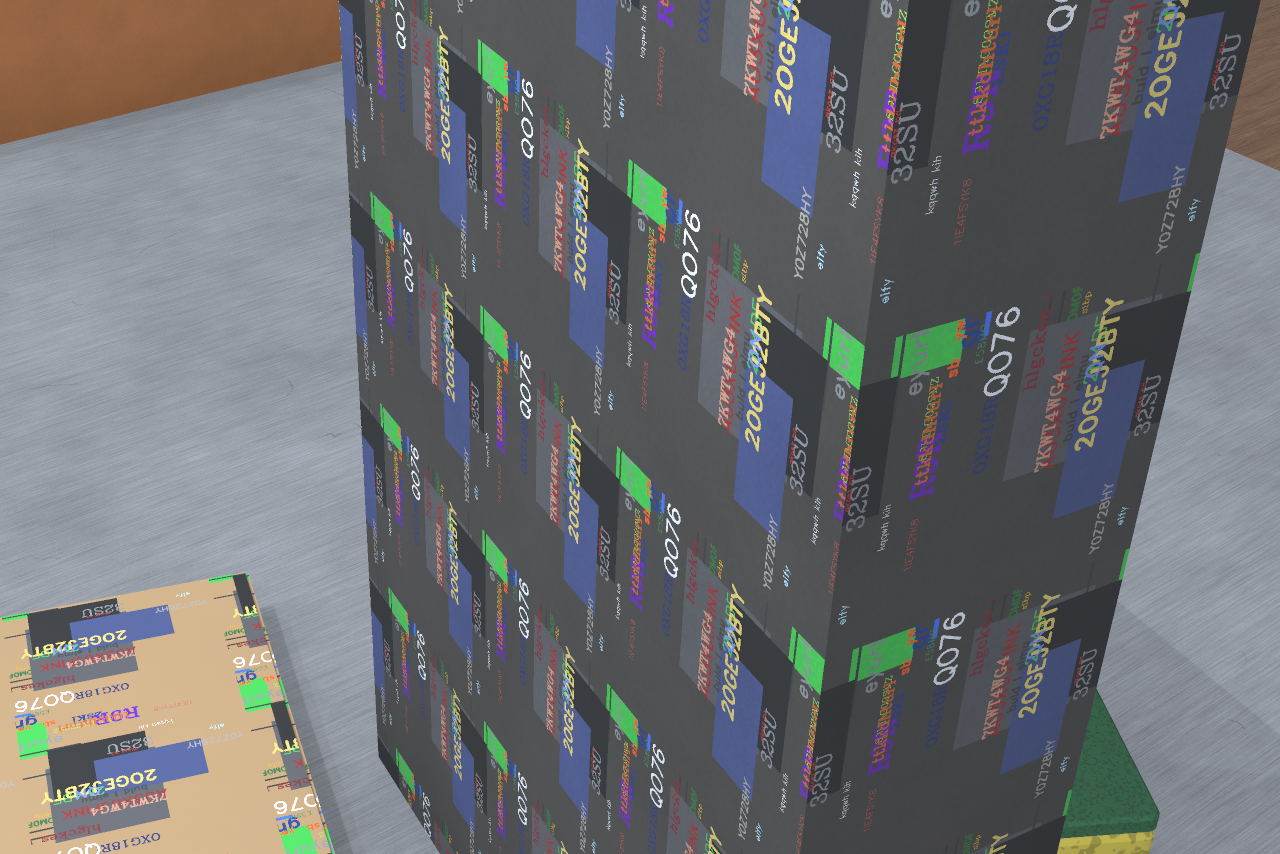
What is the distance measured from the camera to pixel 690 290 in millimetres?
281

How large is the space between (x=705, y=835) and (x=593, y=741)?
43 mm

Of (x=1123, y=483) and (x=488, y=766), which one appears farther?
(x=488, y=766)

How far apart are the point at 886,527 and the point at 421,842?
0.254 metres

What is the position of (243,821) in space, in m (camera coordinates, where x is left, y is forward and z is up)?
(0.101, 0.462, -0.100)

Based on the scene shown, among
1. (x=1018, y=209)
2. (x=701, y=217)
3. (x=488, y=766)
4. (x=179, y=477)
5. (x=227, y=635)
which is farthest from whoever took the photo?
(x=179, y=477)

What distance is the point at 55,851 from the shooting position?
1.479 feet

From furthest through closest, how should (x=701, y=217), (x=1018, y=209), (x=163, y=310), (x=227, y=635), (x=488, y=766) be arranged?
1. (x=163, y=310)
2. (x=227, y=635)
3. (x=488, y=766)
4. (x=701, y=217)
5. (x=1018, y=209)

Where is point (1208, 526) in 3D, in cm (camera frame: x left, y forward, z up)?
(-19.2, 61.4, -3.4)

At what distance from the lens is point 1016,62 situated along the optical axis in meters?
0.231

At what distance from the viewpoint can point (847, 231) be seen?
0.240m

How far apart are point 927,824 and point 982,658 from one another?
36 millimetres

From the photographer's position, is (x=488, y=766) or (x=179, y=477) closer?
(x=488, y=766)

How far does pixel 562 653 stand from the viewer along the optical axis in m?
0.366

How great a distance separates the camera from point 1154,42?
0.242 m

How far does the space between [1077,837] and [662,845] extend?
0.541 feet

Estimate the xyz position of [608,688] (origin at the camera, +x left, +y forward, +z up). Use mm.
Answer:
(6, 349, -50)

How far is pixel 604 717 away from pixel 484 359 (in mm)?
75

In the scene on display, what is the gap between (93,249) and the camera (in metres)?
0.743

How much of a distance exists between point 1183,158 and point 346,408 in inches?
17.21

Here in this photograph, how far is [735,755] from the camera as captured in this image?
30.8 centimetres

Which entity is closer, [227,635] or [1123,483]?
[1123,483]

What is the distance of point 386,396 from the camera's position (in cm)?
42.2
